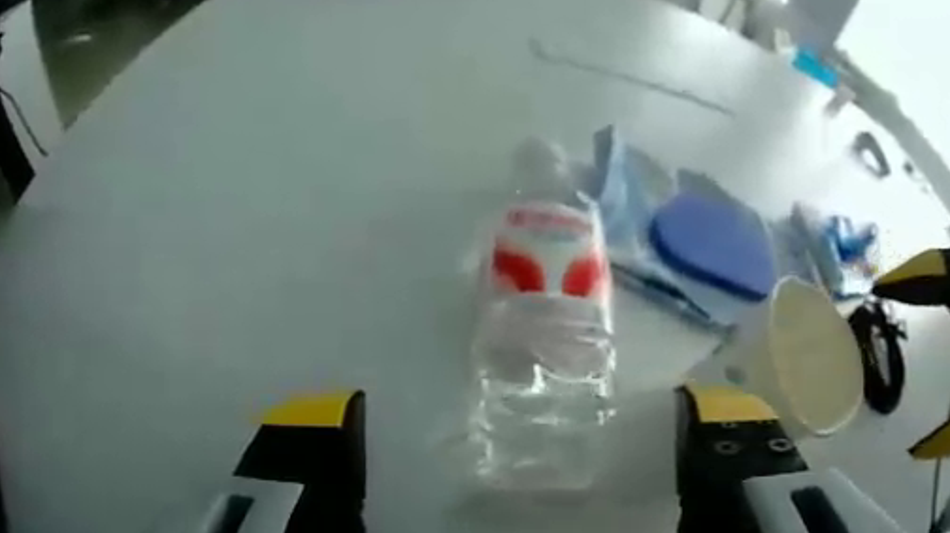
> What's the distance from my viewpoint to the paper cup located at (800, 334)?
Around 13.6 cm
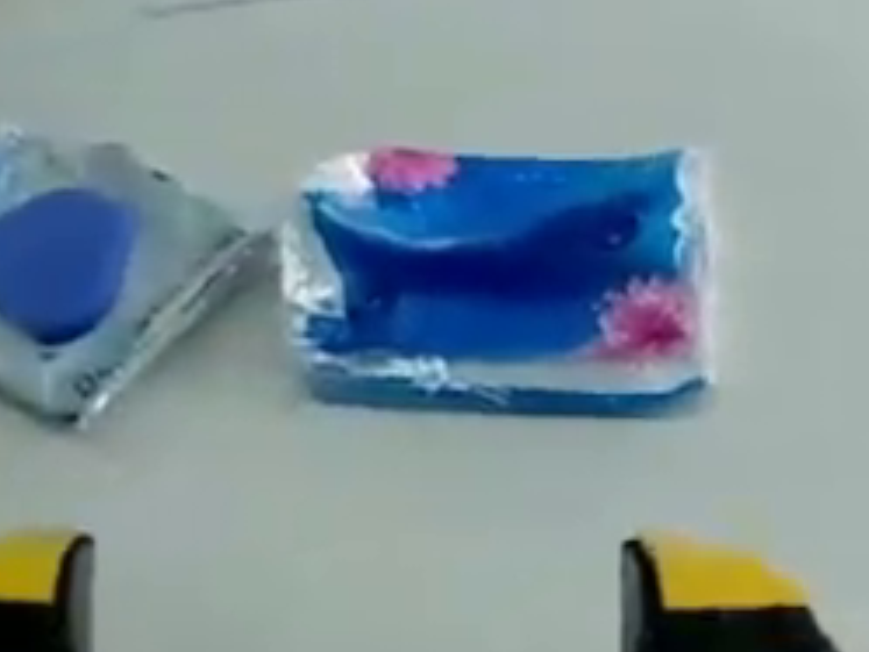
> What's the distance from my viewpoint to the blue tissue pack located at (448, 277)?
Around 23.9 cm
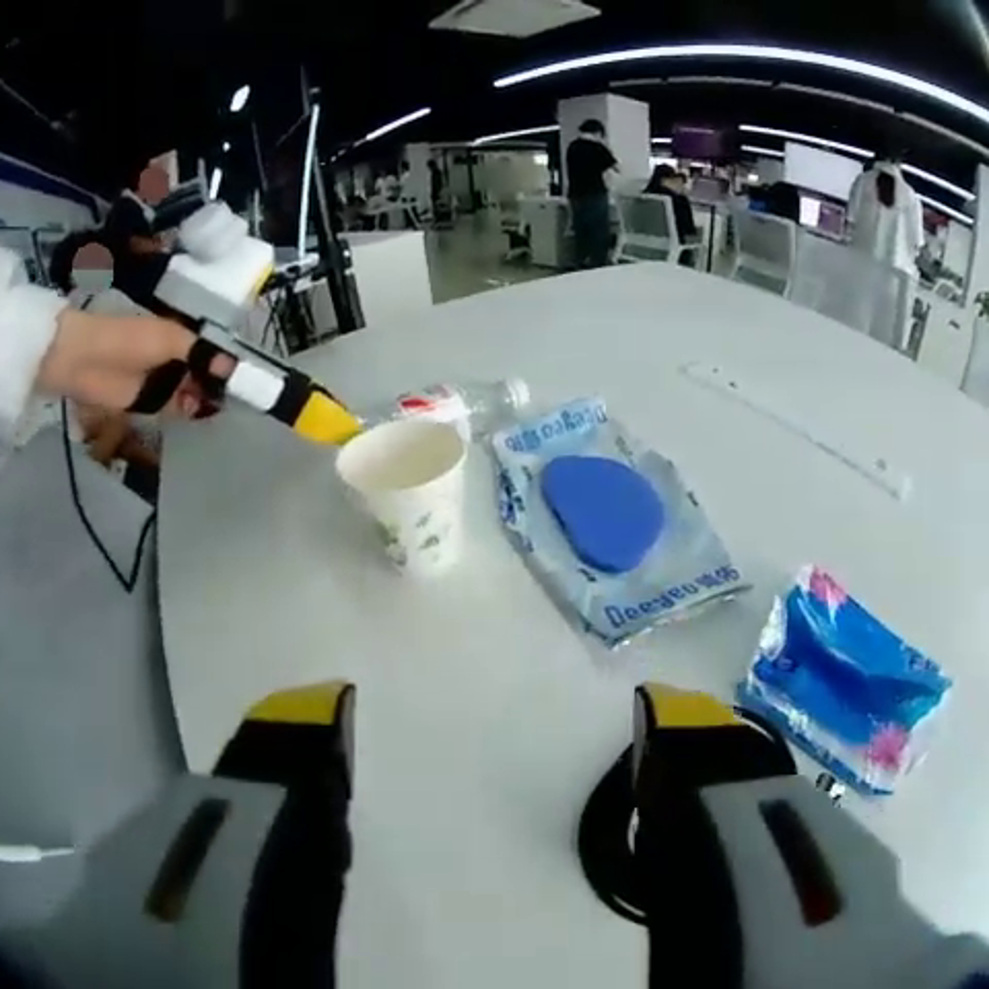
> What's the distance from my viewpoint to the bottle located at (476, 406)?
Around 34.6 cm
